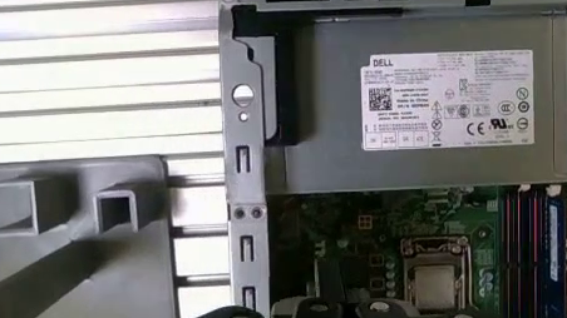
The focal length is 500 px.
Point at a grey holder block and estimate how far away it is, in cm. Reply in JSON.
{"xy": [50, 197], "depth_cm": 35.6}
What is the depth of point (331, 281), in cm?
14.8
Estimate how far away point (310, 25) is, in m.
0.219
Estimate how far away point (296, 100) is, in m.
0.220
